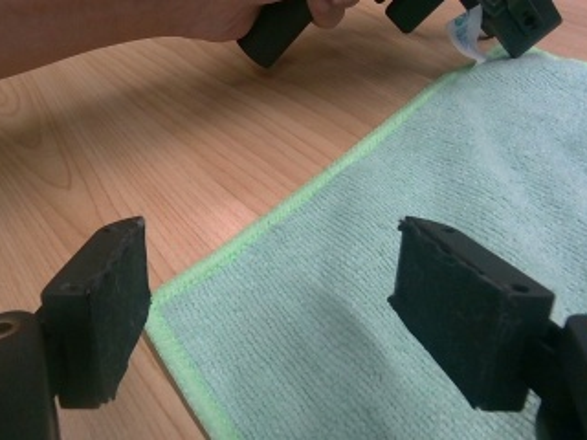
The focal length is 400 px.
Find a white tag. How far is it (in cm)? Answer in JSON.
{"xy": [463, 28], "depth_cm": 19.8}
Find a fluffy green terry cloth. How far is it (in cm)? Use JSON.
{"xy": [296, 362], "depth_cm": 12.6}
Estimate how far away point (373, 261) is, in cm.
14.6
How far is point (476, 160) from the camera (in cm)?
17.1
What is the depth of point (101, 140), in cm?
20.1
